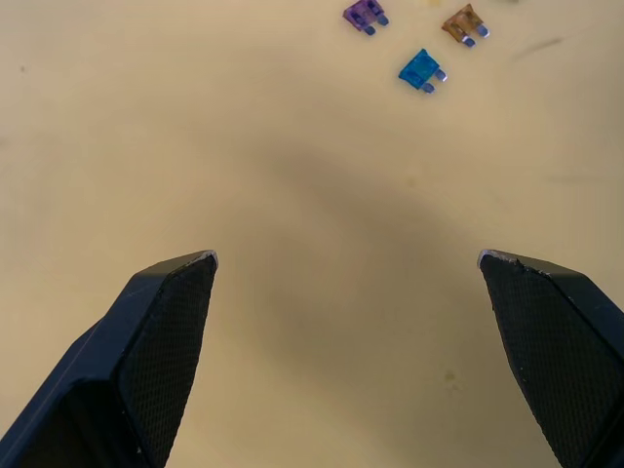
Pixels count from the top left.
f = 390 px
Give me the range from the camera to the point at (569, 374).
68mm.
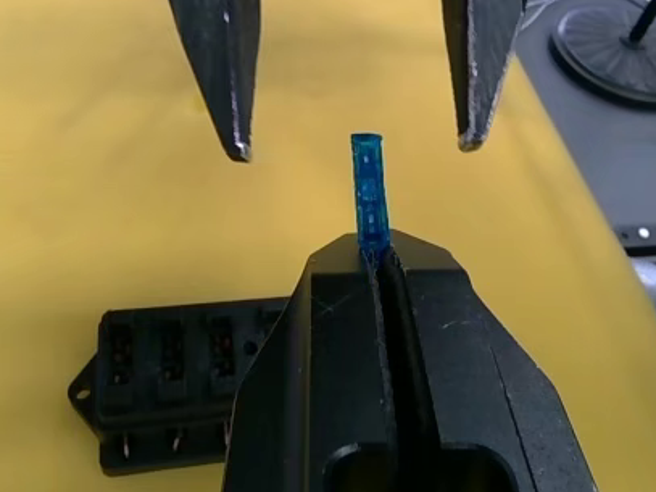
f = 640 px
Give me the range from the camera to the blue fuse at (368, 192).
90mm.
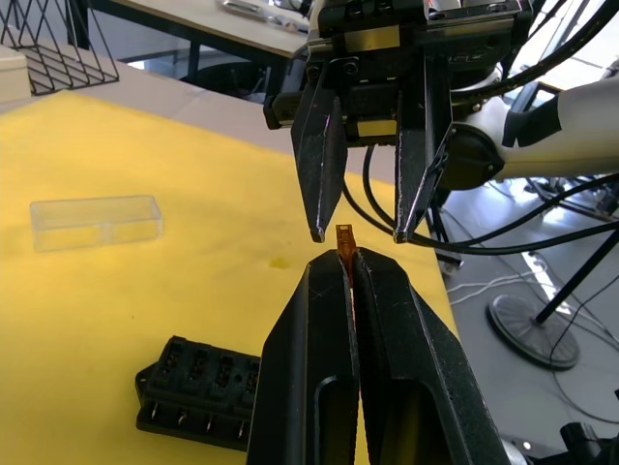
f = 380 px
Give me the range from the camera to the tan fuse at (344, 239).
97mm.
